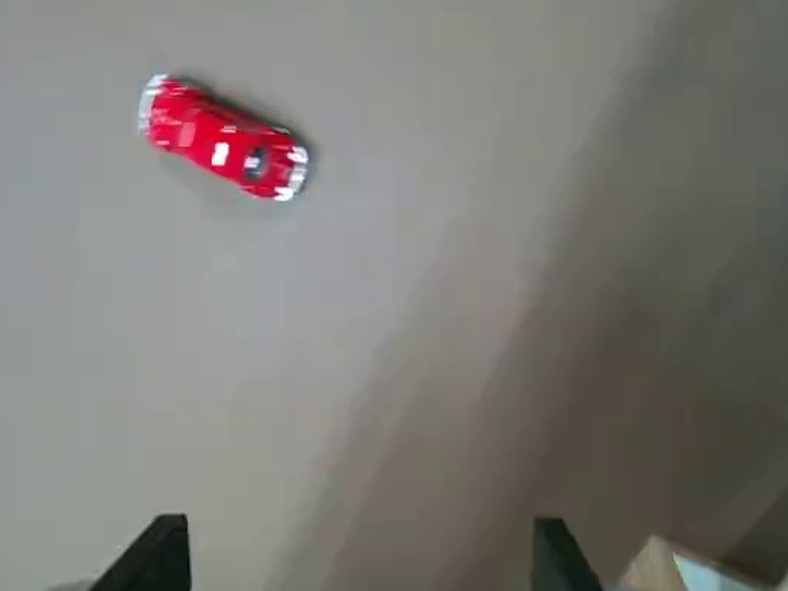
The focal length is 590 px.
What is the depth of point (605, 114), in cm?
36.2
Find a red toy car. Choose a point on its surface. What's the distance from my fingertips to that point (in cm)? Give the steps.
Where the fingertips would meet: pixel (364, 526), depth ≈ 15.6 cm
Red toy car: pixel (226, 136), depth ≈ 37.4 cm
Forward = object depth - fingertip depth = 37.4 - 15.6 = 21.8 cm
Right of the fingertips ≈ -10.0 cm
Down from the fingertips ≈ -17.8 cm
Straight-line distance = √(forward² + right² + down²) = √(21.8² + (-10.0)² + (-17.8)²) = 29.9 cm
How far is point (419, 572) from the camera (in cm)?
49.3
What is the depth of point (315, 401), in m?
0.46
